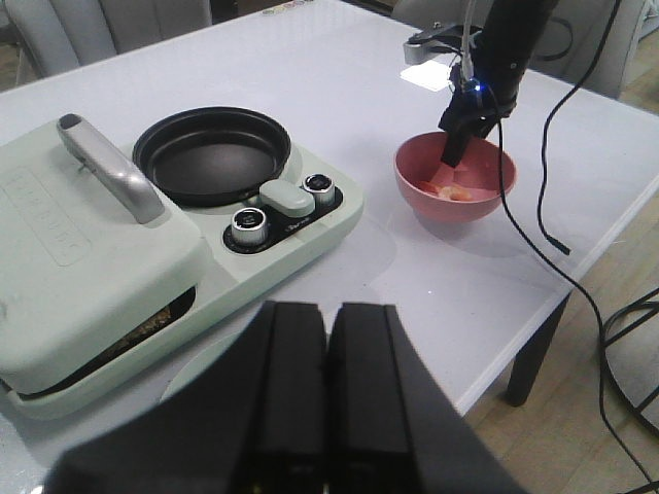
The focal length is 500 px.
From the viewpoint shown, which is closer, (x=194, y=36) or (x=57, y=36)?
(x=194, y=36)

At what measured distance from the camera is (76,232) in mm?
394

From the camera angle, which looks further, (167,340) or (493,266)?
(493,266)

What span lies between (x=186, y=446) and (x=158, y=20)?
1.466 meters

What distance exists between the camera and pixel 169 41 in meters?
0.947

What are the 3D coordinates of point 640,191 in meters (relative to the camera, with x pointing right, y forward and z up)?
(0.383, 0.628, 0.040)

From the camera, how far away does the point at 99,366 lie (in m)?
0.369

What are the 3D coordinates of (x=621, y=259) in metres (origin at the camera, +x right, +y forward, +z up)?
(0.943, 1.651, -0.116)

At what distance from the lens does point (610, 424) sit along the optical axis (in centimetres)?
123.8

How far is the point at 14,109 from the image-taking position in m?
0.751

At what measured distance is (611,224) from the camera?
0.582 metres

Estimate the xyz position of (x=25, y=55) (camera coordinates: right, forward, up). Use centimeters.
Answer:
(-70.8, 118.0, 39.2)

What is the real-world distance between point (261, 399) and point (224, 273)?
0.368 metres

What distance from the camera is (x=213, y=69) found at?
0.862 metres

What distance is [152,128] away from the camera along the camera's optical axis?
574 millimetres

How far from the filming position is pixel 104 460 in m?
0.061

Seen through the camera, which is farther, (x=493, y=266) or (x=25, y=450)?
(x=493, y=266)

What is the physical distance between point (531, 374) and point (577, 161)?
0.681 metres

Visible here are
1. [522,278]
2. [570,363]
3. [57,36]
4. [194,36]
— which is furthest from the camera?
[570,363]

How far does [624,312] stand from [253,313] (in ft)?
4.397

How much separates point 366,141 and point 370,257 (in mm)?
224

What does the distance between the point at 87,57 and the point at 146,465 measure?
1426 mm

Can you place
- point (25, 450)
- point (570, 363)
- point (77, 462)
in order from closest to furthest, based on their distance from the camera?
1. point (77, 462)
2. point (25, 450)
3. point (570, 363)
